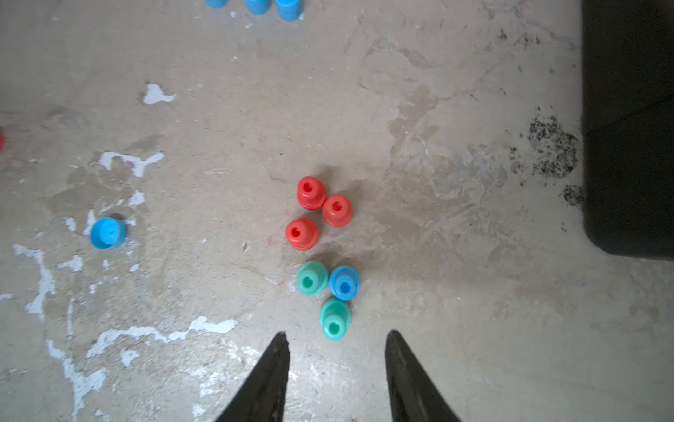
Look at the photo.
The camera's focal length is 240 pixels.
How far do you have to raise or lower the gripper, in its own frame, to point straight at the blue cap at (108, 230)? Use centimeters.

2.2 cm down

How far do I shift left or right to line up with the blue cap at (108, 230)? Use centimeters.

20.3 cm left

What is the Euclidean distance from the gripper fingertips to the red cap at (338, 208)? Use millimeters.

106 mm

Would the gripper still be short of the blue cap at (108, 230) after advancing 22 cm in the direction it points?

Nope

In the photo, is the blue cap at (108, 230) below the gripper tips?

Nope

